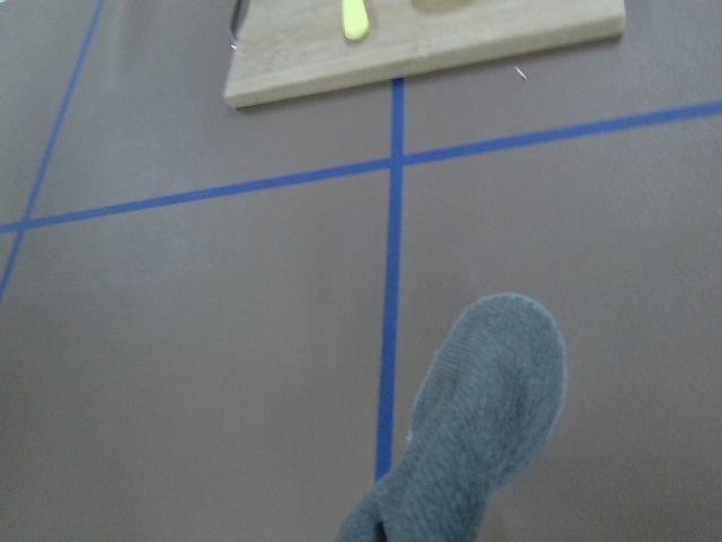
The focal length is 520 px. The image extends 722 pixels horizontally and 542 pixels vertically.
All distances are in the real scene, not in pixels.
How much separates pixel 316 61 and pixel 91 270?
0.273 m

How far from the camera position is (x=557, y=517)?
0.273 metres

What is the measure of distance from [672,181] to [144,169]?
1.432ft

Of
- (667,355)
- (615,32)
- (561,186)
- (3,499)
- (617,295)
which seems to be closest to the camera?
(667,355)

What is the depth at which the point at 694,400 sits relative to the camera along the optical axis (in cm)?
27.0

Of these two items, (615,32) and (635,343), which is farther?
(615,32)

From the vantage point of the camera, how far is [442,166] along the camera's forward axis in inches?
14.93

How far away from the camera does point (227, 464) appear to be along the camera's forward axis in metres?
0.352

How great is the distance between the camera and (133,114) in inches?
21.12

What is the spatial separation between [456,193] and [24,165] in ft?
1.610

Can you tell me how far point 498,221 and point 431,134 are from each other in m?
0.092

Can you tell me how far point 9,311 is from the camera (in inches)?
19.32

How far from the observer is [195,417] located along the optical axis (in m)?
0.374

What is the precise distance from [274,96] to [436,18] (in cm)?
15.1

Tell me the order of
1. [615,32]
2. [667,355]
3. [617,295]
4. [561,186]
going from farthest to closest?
[615,32] → [561,186] → [617,295] → [667,355]

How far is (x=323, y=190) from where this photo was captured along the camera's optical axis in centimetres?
41.0

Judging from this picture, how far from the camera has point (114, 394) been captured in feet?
1.341

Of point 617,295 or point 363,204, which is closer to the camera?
point 617,295

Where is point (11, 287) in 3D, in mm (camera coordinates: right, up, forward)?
(-339, -17, 504)

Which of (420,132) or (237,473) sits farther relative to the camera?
(420,132)

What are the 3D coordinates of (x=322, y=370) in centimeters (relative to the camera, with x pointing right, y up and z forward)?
(-2.7, -6.9, 35.3)

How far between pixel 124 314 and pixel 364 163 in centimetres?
23.6

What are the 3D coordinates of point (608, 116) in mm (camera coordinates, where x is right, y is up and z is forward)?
(164, 102, 347)
